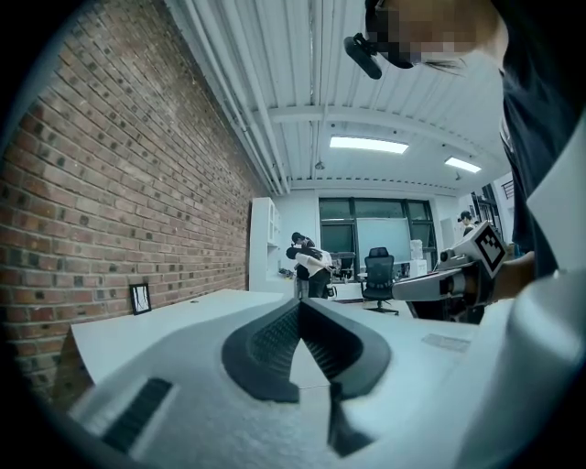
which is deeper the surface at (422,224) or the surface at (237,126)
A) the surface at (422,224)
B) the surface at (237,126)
A)
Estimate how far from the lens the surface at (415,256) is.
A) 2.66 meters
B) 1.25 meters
A)
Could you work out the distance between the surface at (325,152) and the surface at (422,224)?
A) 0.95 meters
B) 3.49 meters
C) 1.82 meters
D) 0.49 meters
B)
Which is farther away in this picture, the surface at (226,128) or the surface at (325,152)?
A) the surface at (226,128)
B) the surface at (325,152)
B)
